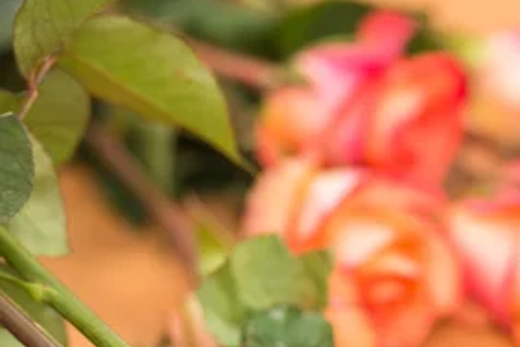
Operator: By what amount is the pink rose @ (369, 106) deeper than the spot at (50, 102)?
Robot: 12.7 cm
Operator: Estimate the real-world distance between the orange rose @ (366, 242) and the pink rose @ (369, 106).
Robot: 7.8 cm
Operator: Less than 40 cm between the lens and the orange rose @ (366, 242)? Return a boolean.
Robot: False
Operator: Depth check: which is nearer the camera, the spot at (393, 154) or the spot at (144, 61)?
Robot: The spot at (144, 61)
Operator: What depth does the camera see the spot at (371, 270) at?
Robot: 78.1 cm
Operator: The spot at (144, 61) and the spot at (371, 270): distance?
Robot: 13.5 cm
